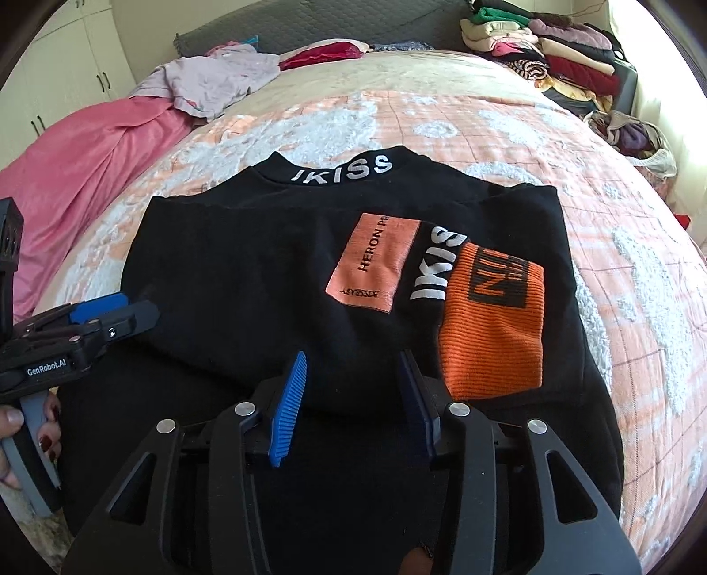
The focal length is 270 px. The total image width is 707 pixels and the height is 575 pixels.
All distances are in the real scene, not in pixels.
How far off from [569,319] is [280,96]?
2.581 ft

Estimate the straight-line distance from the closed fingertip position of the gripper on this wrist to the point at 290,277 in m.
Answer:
0.06

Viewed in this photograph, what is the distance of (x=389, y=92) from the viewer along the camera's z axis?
17.41 inches

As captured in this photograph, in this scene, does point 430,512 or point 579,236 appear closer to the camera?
point 430,512

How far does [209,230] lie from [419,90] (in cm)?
51.6

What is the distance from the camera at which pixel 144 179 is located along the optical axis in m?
0.40

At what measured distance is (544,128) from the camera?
30.1 cm

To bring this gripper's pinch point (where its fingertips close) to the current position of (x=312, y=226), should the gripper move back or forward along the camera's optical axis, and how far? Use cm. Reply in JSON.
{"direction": "forward", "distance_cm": 4.9}

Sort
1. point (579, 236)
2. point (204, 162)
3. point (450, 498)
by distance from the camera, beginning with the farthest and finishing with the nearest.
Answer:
point (204, 162) → point (579, 236) → point (450, 498)

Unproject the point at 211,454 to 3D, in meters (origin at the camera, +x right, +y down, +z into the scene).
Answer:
(-0.036, 0.042, 0.053)

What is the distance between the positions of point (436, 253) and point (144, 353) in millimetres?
208

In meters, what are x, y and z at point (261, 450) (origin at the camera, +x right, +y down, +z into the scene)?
(-0.024, 0.044, 0.062)

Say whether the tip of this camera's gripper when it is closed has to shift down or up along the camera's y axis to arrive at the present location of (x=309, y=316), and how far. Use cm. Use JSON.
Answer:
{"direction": "up", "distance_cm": 2.3}

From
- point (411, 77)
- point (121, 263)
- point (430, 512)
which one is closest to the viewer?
point (430, 512)

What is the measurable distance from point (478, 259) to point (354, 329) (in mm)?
77

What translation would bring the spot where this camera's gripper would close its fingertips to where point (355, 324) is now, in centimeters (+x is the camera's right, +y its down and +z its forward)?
(0.1, -1.9, 0.6)

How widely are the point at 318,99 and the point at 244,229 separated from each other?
46.2 cm

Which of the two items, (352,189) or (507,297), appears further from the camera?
(352,189)

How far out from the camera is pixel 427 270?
0.472ft

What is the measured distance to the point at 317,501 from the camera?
0.09 m

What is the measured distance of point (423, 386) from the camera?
86 millimetres

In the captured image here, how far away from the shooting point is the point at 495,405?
0.10 meters

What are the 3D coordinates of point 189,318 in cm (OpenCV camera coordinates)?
(-9.8, 1.7, 14.4)

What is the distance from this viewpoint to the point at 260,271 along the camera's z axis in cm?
16.3

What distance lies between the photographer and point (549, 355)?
0.338 ft

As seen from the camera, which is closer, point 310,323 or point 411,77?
point 310,323

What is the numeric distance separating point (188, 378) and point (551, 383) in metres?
0.20
